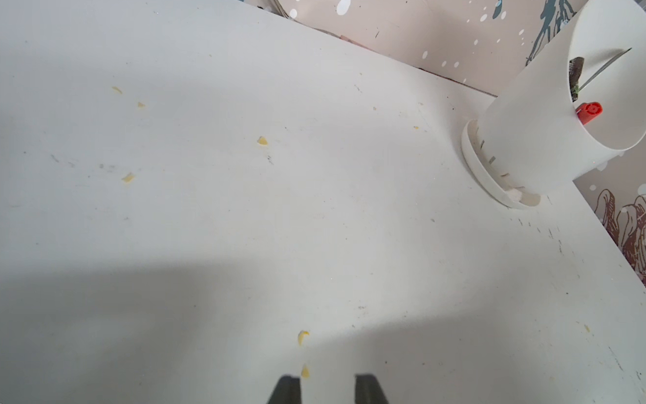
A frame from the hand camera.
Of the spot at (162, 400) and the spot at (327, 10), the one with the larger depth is the spot at (327, 10).
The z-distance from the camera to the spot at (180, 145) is 0.194 metres.
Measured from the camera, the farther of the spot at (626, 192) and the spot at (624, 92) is the spot at (626, 192).
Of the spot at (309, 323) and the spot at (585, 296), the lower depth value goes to the spot at (309, 323).
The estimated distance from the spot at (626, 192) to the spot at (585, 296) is 0.310 metres.
